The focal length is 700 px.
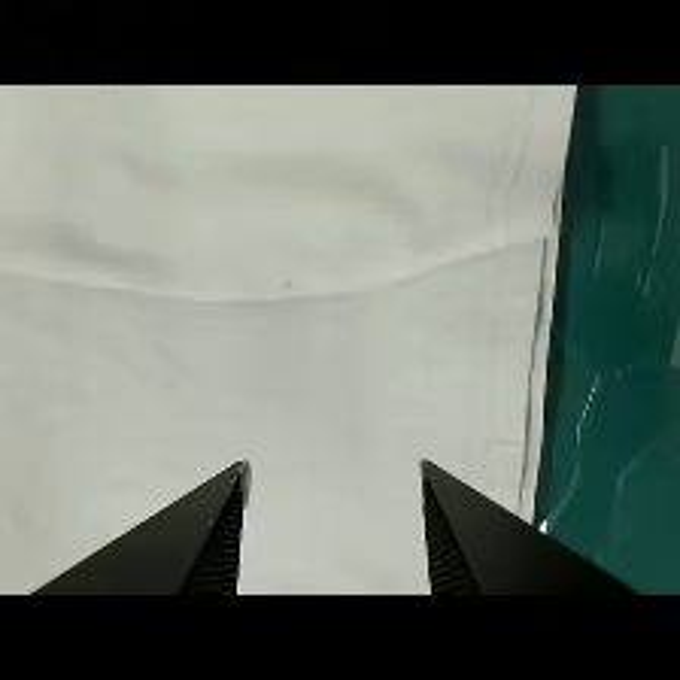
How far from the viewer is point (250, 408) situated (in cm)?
32.1

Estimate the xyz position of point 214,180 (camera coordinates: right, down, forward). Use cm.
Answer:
(-3.4, -8.4, 29.6)

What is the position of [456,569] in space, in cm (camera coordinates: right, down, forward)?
(3.1, 3.6, 13.2)

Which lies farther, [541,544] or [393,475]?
[393,475]

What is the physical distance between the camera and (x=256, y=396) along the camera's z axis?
0.318m

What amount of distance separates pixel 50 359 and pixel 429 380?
0.640 ft

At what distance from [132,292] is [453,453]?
16.2 cm

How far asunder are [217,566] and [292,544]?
20.5 cm

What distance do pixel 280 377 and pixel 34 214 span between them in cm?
14.2

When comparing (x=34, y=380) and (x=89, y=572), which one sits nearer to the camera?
(x=89, y=572)

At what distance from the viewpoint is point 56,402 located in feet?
1.195

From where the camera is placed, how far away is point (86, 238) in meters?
0.324

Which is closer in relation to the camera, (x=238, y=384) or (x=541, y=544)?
(x=541, y=544)

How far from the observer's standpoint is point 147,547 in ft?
0.393

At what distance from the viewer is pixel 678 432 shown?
10.54 inches

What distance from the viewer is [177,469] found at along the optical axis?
34.7cm

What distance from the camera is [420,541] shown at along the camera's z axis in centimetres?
31.7

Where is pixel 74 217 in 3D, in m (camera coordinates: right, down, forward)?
(-0.103, -0.075, 0.324)

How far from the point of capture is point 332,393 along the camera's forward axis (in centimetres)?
30.4

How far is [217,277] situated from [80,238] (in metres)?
0.072
